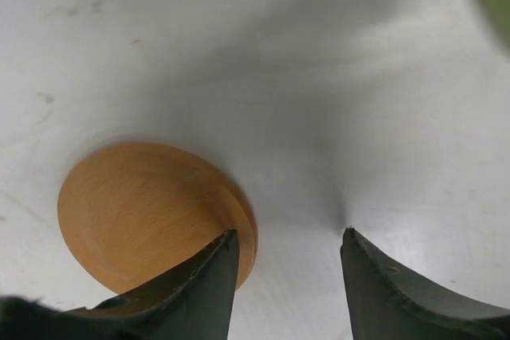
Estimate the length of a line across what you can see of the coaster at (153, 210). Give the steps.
True size ≈ 9.2 cm
Edge pixels: (59, 221), (252, 212)
Size in the image = √((252 − 59)² + (221 − 212)²) = 193 px
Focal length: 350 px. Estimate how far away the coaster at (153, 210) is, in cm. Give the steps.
Depth = focal length × true size ÷ size in the image = 350 × 9.2 ÷ 193 = 16.7 cm
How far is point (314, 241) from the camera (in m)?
0.162
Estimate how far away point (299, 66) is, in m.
0.125
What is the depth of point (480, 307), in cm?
6.9
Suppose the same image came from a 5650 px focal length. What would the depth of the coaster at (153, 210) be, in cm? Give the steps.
Depth = focal length × true size ÷ size in the image = 5650 × 9.2 ÷ 193 = 269.3 cm
